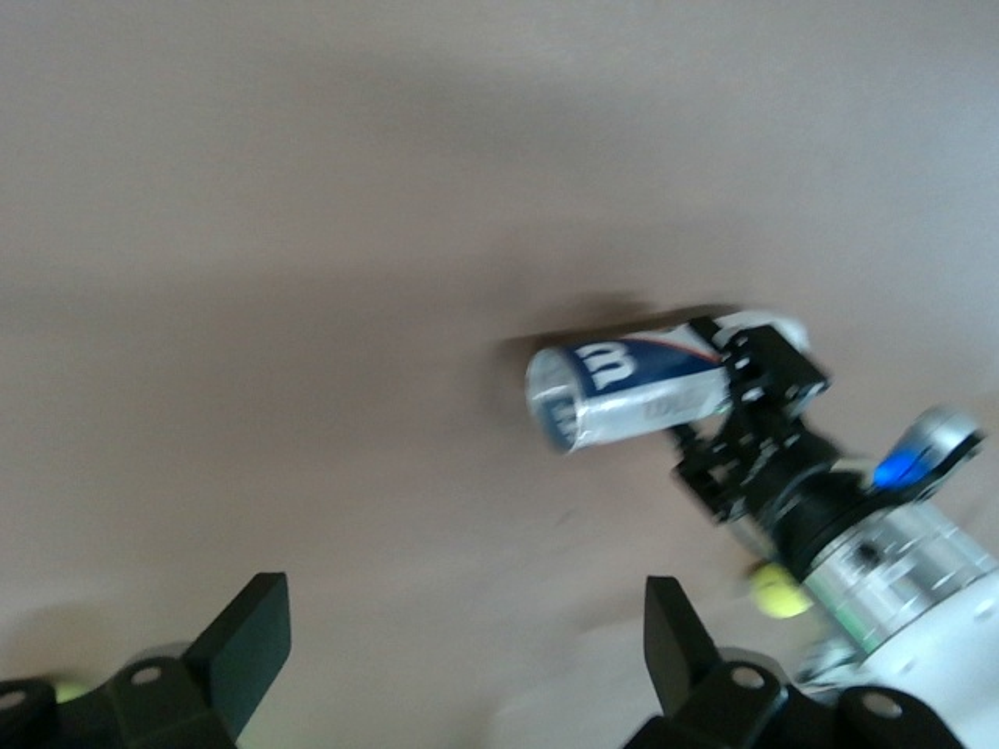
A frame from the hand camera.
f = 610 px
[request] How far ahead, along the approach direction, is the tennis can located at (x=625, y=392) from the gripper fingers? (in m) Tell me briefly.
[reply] About 0.224m along the axis.
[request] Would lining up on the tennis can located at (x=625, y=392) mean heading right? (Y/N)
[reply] Y
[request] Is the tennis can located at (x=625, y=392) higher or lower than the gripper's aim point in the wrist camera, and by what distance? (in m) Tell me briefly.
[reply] 0.036m up in the wrist view.
